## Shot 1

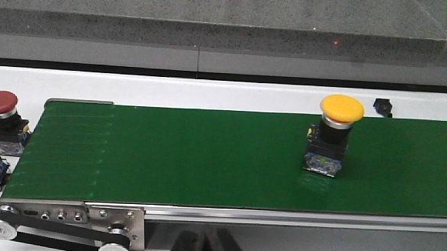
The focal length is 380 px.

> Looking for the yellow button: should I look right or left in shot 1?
right
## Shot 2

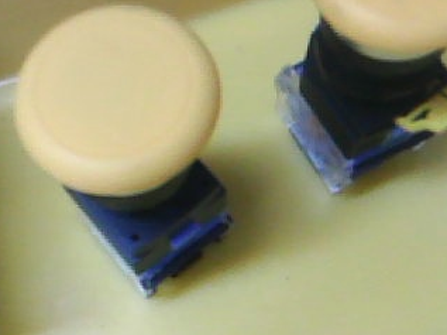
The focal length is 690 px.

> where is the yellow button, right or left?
left
